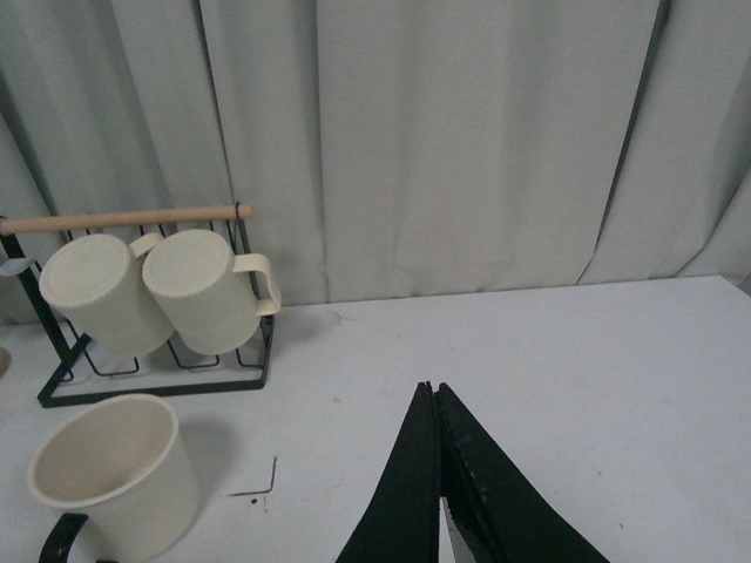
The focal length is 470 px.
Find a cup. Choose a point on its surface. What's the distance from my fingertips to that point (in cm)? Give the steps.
Where the fingertips would meet: pixel (412, 392), depth: about 10.0 cm
Cup: pixel (112, 470), depth: about 37.2 cm
Forward = object depth - fingertip depth = 37.2 - 10.0 = 27.2 cm
Right of the fingertips: about -22.0 cm
Down from the fingertips: about 12.5 cm
Straight-line distance = sqrt(forward^2 + right^2 + down^2) = sqrt(27.2^2 + (-22.0)^2 + 12.5^2) = 37.1 cm
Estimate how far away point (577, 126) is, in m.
0.48
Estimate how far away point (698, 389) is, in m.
0.47
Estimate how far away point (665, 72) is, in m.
0.45
